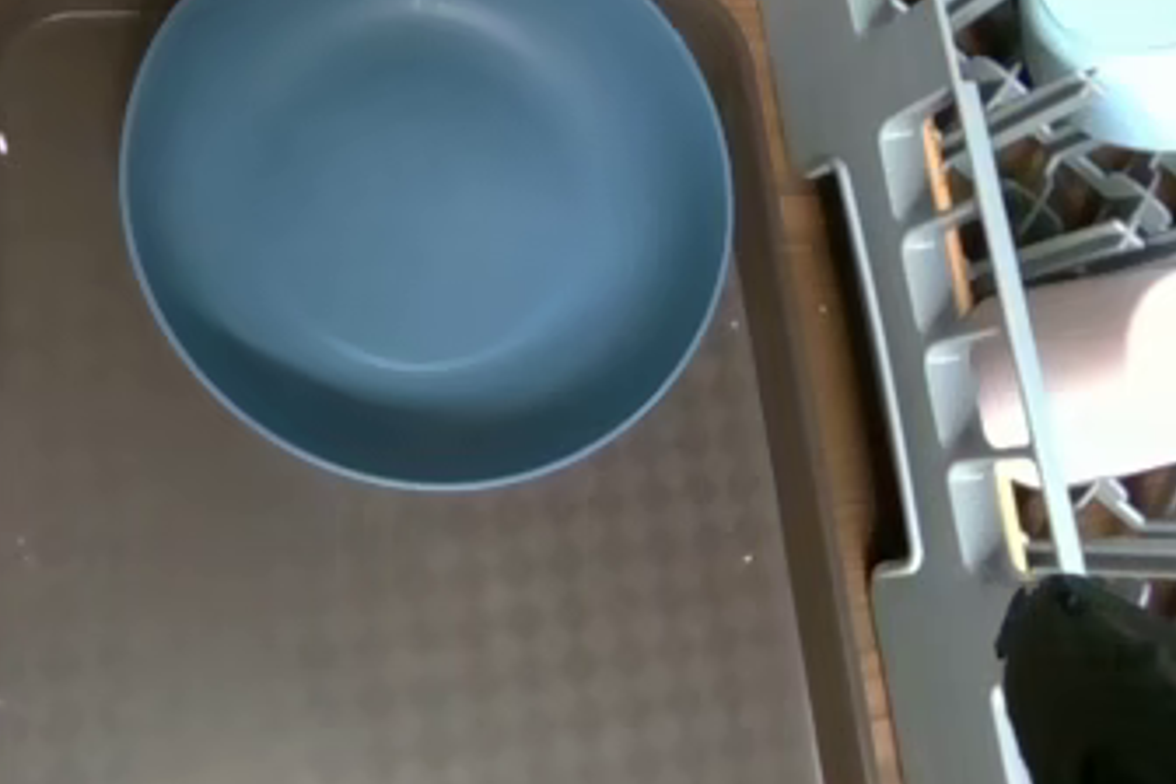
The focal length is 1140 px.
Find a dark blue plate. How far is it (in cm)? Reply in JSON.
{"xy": [425, 190], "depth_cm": 41.6}
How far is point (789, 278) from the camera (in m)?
0.437
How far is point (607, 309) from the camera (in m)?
0.408
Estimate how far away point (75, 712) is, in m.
0.351
